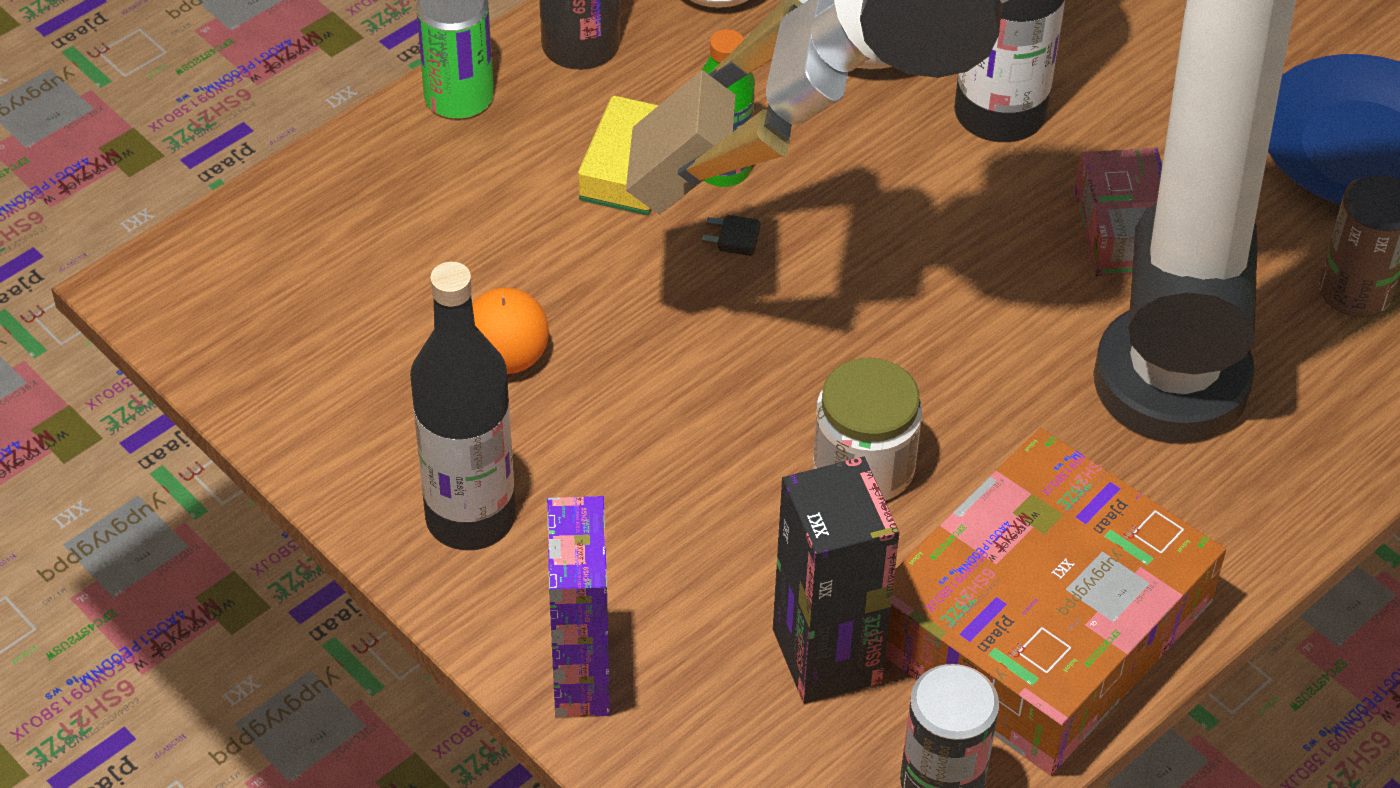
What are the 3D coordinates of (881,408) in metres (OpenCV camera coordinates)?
(0.149, 0.012, 2.289)

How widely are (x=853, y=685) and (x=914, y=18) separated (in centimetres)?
53.7

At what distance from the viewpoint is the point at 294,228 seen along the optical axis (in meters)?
2.537

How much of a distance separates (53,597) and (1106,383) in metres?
1.410

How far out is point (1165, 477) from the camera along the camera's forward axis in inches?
93.42

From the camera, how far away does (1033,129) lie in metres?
2.618

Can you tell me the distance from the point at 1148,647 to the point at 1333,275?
1.475 feet

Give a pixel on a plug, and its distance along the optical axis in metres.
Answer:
[734,234], 2.522 metres

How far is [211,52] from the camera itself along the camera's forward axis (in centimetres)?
381.1

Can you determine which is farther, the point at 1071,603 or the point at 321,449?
the point at 321,449

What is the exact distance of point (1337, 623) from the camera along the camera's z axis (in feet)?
10.656

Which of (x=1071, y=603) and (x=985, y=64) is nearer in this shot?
(x=1071, y=603)

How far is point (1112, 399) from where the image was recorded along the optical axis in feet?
7.862

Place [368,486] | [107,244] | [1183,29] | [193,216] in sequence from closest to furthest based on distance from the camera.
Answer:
1. [1183,29]
2. [368,486]
3. [193,216]
4. [107,244]

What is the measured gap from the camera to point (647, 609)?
228.0 centimetres

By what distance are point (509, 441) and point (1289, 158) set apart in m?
0.820

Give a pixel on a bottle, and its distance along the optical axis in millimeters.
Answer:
(462, 422), 2181 millimeters

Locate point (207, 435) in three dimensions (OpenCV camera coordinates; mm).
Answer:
(-421, 35, 2386)

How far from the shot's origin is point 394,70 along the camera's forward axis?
3.795 meters
